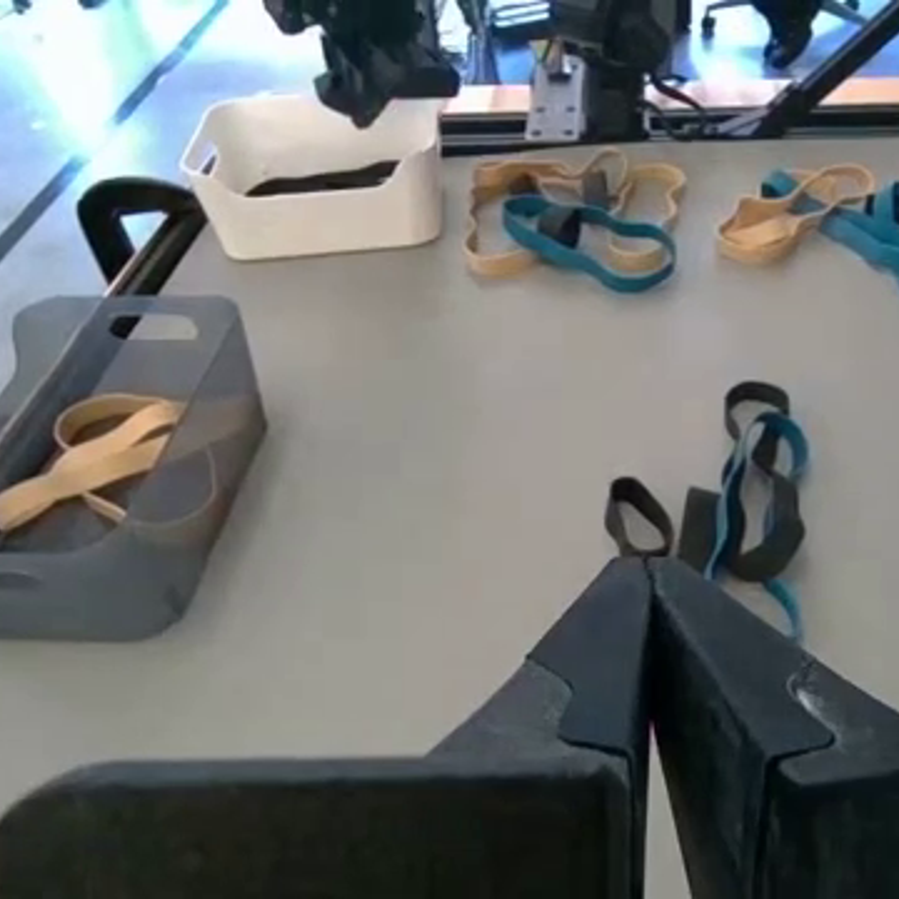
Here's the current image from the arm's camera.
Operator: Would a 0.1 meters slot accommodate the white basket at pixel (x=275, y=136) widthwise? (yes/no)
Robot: no
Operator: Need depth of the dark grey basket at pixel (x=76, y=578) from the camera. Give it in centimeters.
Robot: Looks like 36.3 centimeters.
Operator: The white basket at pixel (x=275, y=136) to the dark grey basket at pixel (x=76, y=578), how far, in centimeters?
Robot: 49.5 centimeters or so.
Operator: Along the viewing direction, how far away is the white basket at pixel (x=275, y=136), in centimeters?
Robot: 71.9 centimeters from the camera.
